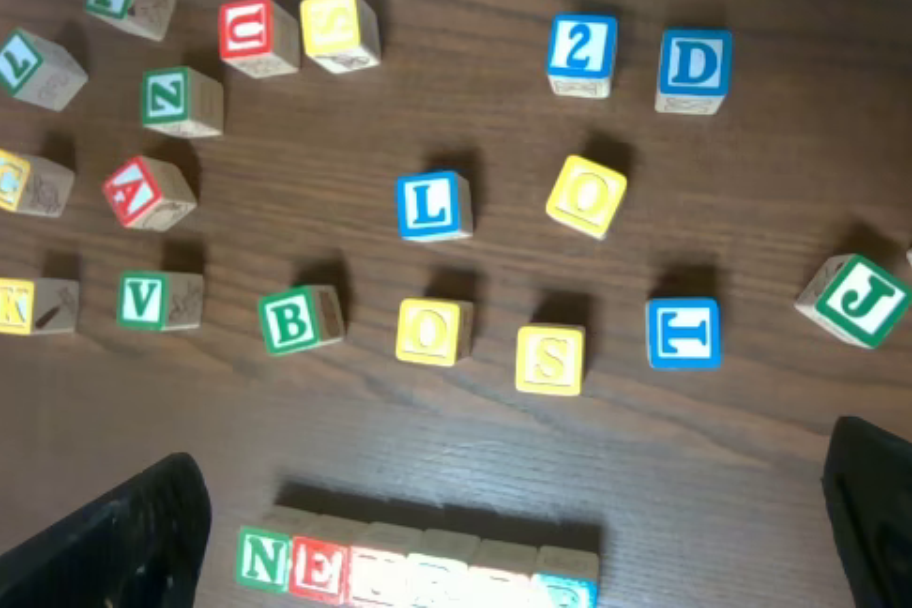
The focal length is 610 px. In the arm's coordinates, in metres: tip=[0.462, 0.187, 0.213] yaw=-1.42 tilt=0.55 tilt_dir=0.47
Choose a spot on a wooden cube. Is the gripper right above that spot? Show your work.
Wooden cube: at (38, 72)
Spot straight below the gripper: (577, 380)
Error right in the image: about -0.304 m
Error up in the image: about 0.167 m
Image right, in the arm's axes = (cos(yaw), sin(yaw)) = (cos(-1.42), sin(-1.42)) = (0.150, -0.989)
Image up, in the arm's axes = (-sin(yaw), cos(yaw)) = (0.989, 0.150)
Move = error right * image right + error up * image up = -0.304 * (0.150, -0.989) + 0.167 * (0.989, 0.150) = (0.120, 0.326) m
New position = tip + move = (0.462, 0.187) + (0.120, 0.326) = (0.582, 0.513) m
Distance to move = sqrt(0.120^2 + 0.326^2) = 0.347 m
Lined up (within 0.02 m)? 0.347 >= 0.02, so no
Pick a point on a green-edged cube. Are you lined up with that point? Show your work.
Green-edged cube: at (854, 299)
Spot straight below the gripper: (577, 380)
Error right in the image: about 0.118 m
Error up in the image: about 0.037 m
Image right, in the arm's axes = (cos(yaw), sin(yaw)) = (cos(-1.42), sin(-1.42)) = (0.150, -0.989)
Image up, in the arm's axes = (-sin(yaw), cos(yaw)) = (0.989, 0.150)
Move = error right * image right + error up * image up = 0.118 * (0.150, -0.989) + 0.037 * (0.989, 0.150) = (0.054, -0.111) m
New position = tip + move = (0.462, 0.187) + (0.054, -0.111) = (0.516, 0.076) m
Distance to move = sqrt(0.054^2 + (-0.111)^2) = 0.123 m
Lined up (within 0.02 m)? 0.123 >= 0.02, so no
